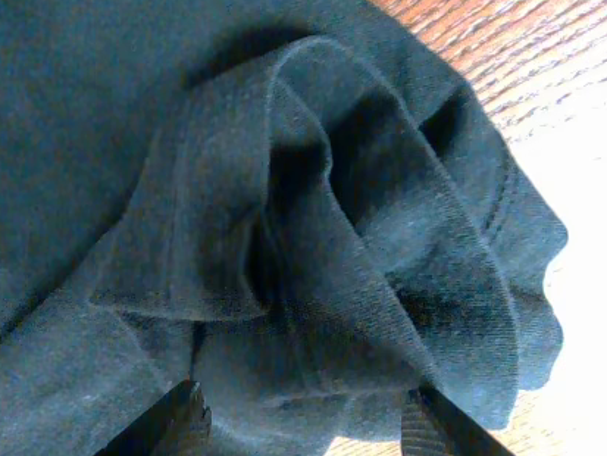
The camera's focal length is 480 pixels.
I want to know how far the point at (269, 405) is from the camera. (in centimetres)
9.9 cm.
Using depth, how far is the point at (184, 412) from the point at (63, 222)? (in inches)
2.7 in.
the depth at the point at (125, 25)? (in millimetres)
107 mm.
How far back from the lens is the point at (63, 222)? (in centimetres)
12.6 cm.
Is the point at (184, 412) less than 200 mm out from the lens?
Yes.
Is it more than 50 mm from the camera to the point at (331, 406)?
Yes.
